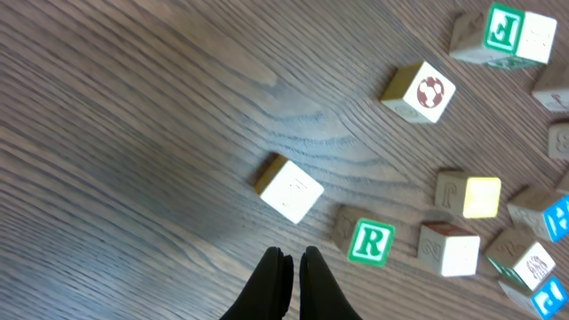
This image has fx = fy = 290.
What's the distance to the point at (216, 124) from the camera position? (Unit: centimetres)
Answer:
Maybe 19 cm.
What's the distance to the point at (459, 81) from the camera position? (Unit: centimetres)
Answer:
Maybe 23 cm.
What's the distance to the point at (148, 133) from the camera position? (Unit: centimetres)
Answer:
Maybe 18 cm.
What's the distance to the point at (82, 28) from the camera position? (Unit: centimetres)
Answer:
Maybe 17 cm.
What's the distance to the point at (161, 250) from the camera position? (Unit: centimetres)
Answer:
Maybe 19 cm.
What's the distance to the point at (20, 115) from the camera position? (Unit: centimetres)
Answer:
Maybe 17 cm.
